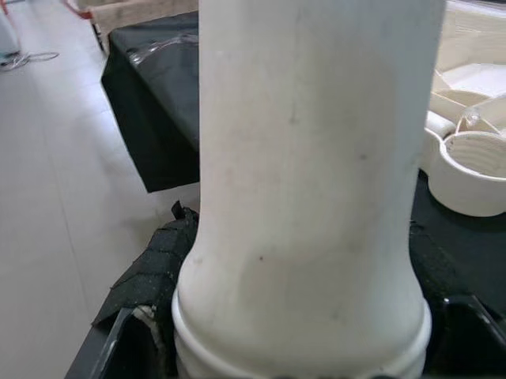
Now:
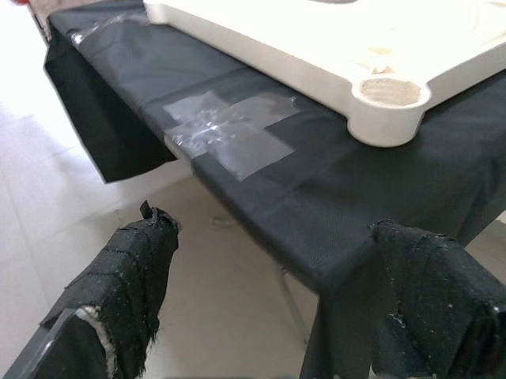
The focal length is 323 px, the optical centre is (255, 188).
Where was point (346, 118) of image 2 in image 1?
[427, 175]
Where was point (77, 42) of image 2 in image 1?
[136, 63]
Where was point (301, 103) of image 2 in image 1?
hidden
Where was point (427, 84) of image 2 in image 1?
out of view
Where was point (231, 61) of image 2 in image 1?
hidden
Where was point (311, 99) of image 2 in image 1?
hidden
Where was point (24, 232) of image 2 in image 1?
[69, 231]
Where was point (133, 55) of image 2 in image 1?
[190, 81]
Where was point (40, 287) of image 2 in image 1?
[80, 287]
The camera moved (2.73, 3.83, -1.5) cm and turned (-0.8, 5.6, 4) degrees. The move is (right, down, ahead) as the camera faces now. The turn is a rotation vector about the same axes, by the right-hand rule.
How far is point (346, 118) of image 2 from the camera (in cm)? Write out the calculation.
In image 1: (427, 175)
Lens distortion: small
With the camera's turn undone = (427, 175) rotated by (0.8, -5.6, -4) degrees = (387, 161)
Parallax in y = 161 − 118 = 43 px
Pixels from centre = 161 − 188 = -27 px
Depth = (focal length × move down − pixels from centre × move ahead) ÷ parallax = (323 × 3.83 − (-27) × (-1.5)) ÷ 43 = (1237.09 − 40.5) ÷ 43 = 1196.59 ÷ 43 = 27.8 cm
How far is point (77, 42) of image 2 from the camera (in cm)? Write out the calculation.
In image 1: (136, 63)
Lens distortion: small
With the camera's turn undone = (136, 63) rotated by (0.8, -5.6, -4) degrees = (89, 62)
Parallax in y = 62 − 42 = 20 px
Pixels from centre = 62 − 188 = -126 px
Depth = (focal length × move down − pixels from centre × move ahead) ÷ parallax = (323 × 3.83 − (-126) × (-1.5)) ÷ 20 = (1237.09 − 189) ÷ 20 = 1048.09 ÷ 20 = 52.4 cm
